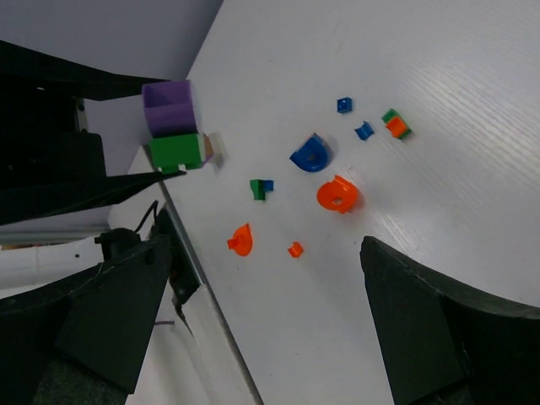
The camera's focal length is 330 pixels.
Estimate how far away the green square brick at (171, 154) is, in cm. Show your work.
Actual span ≈ 3.2 cm
Endpoints: (152, 157), (199, 150)
Span in the image = sqrt((199 - 152)^2 + (157 - 150)^2) = 48 px
Distance from the camera = focal length * actual span / span in the image = 330 * 3.2 / 48 = 22.0 cm
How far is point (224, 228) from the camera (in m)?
0.573
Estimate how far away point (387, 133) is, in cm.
37.3
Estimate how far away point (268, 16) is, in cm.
51.6
